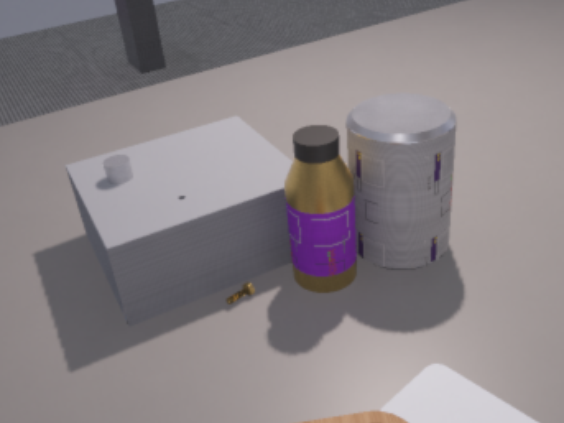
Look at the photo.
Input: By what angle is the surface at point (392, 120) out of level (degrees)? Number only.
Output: 0
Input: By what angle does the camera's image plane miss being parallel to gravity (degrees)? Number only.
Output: 33
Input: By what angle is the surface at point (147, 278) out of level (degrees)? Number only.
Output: 90
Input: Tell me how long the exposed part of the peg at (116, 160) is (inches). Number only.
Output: 0.6
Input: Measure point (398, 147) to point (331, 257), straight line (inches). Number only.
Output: 3.5
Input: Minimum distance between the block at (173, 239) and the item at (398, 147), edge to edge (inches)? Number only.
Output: 1.0
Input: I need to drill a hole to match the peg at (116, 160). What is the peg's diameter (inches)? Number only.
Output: 0.8
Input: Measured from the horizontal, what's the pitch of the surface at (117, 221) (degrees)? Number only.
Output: 0
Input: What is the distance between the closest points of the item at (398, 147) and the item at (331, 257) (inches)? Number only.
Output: 0.2
